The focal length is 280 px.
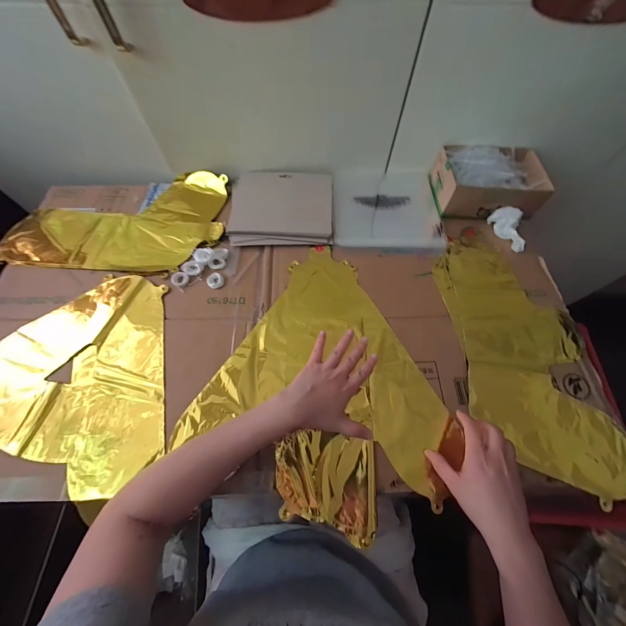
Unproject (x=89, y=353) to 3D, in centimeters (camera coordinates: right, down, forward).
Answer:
(-34.8, 6.3, 43.3)

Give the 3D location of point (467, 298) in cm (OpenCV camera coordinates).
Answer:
(26.2, -2.4, 47.0)

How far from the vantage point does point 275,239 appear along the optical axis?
52.7cm

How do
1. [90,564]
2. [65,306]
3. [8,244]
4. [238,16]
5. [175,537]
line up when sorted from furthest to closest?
[175,537] → [8,244] → [65,306] → [238,16] → [90,564]

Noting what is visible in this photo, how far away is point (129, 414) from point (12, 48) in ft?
3.353

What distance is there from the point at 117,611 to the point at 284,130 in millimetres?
753

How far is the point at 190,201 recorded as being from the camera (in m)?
0.599

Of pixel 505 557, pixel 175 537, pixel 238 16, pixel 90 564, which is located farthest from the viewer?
pixel 175 537

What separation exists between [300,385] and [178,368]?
200 millimetres

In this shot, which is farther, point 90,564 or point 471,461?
point 471,461

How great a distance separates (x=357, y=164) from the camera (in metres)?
0.652

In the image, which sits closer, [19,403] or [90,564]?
[90,564]

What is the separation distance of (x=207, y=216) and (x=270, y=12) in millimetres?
349

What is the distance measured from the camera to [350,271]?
50.0 centimetres

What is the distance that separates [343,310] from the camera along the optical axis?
18.12 inches

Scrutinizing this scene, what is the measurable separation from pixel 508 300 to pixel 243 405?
463mm

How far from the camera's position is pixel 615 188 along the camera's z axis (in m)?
0.863

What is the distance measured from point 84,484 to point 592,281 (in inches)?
61.26

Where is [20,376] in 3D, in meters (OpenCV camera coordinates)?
(-0.444, 0.097, 0.420)

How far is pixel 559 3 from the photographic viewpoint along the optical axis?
1.226 feet

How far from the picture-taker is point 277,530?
46.5 cm

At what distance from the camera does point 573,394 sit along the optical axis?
416 millimetres

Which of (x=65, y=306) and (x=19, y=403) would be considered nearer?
(x=19, y=403)
